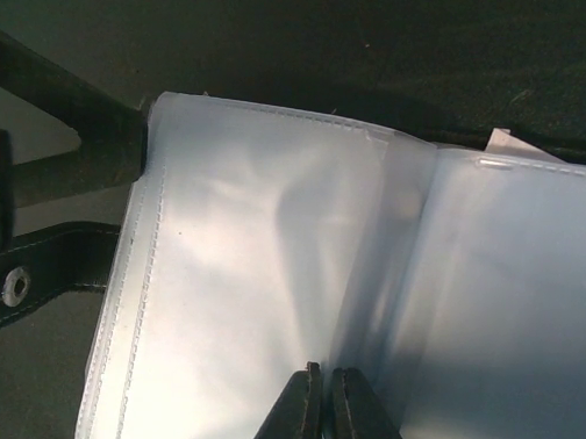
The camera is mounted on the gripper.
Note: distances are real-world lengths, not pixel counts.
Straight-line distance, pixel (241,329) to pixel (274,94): 2.4 in.
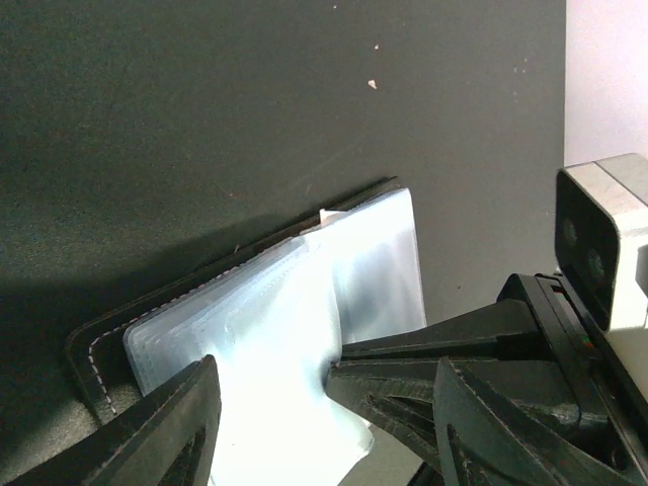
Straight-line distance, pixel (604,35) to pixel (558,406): 24.0 in.
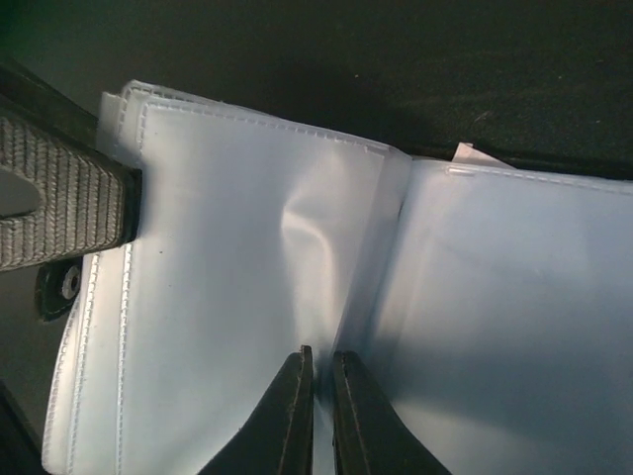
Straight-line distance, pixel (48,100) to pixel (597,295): 5.0 in.
